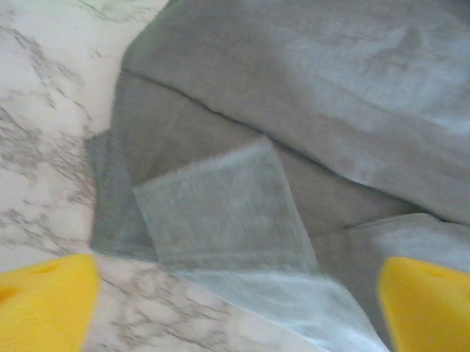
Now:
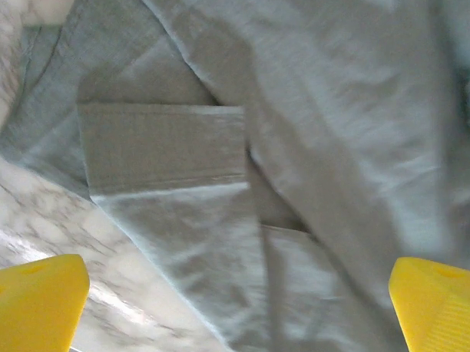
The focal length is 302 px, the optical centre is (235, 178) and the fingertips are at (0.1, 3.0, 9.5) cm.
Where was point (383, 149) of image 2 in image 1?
[449, 97]
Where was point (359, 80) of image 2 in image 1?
[378, 49]
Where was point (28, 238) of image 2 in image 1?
[143, 325]
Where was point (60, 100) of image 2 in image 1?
[126, 183]
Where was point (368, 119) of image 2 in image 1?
[410, 77]
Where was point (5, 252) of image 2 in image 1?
[127, 348]
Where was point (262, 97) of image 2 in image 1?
[295, 107]
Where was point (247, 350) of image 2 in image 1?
out of view
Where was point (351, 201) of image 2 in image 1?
[455, 161]
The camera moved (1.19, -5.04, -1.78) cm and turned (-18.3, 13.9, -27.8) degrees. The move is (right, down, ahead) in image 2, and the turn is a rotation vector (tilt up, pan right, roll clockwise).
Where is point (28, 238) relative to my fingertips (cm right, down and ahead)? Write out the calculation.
In image 1: (143, 325)
Lens distortion: small
With the camera's turn undone = (143, 325) rotated by (18.3, -13.9, 27.8) degrees = (27, 154)
Disparity in y = 154 - 238 = -84 px
Pixels from centre = 154 - 178 = -24 px
Depth = (focal length * move down - pixels from centre * move ahead) / disparity = (302 * (-5.04) - (-24) * (-1.78)) / (-84) = (-1522.08 - 42.72) / (-84) = -1564.8 / (-84) = 18.6 cm
Right of the camera ~ -12.9 cm
Down from the camera ~ 3.7 cm
From the fingertips = (right, down, depth) - fingertips = (-12.9, 3.7, 18.6) - (0.1, 3.0, 9.5) = (-13.0, 0.7, 9.1) cm
Between the fingers? no
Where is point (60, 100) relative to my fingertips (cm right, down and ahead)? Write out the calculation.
In image 1: (126, 183)
Lens distortion: small
With the camera's turn undone = (126, 183) rotated by (18.3, -13.9, 27.8) degrees = (61, -4)
Disparity in y = -4 - 100 = -104 px
Pixels from centre = -4 - 178 = -182 px
Depth = (focal length * move down - pixels from centre * move ahead) / disparity = (302 * (-5.04) - (-182) * (-1.78)) / (-104) = (-1522.08 - 323.96) / (-104) = -1846.04 / (-104) = 17.8 cm
Right of the camera = (x - centre x) * depth / focal length = (60 - 235) * 17.8 / 302 = -10.3 cm
Down from the camera = (y - centre y) * depth / focal length = (100 - 178) * 17.8 / 302 = -4.6 cm
From the fingertips = (right, down, depth) - fingertips = (-10.3, -4.6, 17.8) - (0.1, 3.0, 9.5) = (-10.4, -7.6, 8.3) cm
Between the fingers? no
